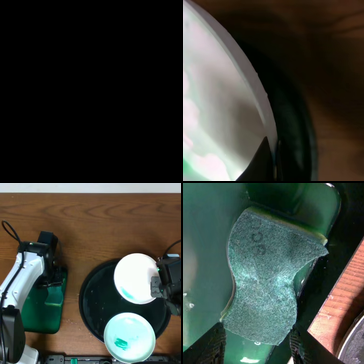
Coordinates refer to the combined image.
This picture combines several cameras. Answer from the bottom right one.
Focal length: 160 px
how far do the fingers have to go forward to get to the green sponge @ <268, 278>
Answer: Roughly 1.7in.
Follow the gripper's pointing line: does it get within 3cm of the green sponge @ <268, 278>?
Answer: Yes.
